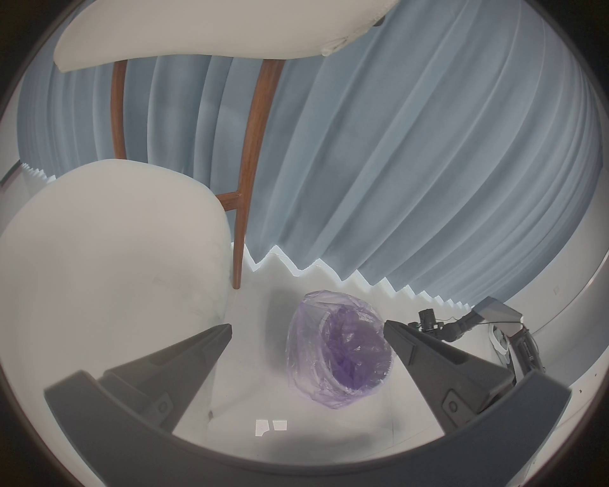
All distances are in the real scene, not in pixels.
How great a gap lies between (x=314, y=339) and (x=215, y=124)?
537 millimetres

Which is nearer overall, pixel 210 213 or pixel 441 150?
pixel 210 213

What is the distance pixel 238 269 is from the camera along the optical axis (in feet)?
1.590

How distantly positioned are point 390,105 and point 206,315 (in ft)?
1.690

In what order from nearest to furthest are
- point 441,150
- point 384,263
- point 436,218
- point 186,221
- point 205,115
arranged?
point 186,221 < point 205,115 < point 441,150 < point 436,218 < point 384,263

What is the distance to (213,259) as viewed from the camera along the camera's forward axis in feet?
0.530

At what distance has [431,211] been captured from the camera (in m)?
0.496

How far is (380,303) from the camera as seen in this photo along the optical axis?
79.0 cm

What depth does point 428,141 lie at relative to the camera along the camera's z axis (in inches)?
13.54

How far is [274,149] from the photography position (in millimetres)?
381

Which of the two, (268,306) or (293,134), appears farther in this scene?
(268,306)

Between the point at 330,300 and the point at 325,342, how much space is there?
109mm

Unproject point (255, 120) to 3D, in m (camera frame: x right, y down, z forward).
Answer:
(-0.070, -0.176, 0.193)

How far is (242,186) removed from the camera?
0.907ft

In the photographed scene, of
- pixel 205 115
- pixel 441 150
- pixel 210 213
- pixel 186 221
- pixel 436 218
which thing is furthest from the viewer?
pixel 436 218

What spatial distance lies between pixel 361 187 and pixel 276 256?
0.460 metres

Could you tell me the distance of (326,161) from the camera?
0.456 metres

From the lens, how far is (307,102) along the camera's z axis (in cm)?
27.4

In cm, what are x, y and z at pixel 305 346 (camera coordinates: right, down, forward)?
(0.3, 22.7, 32.9)

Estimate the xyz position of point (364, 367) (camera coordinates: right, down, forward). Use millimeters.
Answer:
(140, 286, 313)

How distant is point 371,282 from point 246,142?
78.6 cm

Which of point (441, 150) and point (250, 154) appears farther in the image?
point (441, 150)

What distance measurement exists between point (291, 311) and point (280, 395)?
0.955 feet
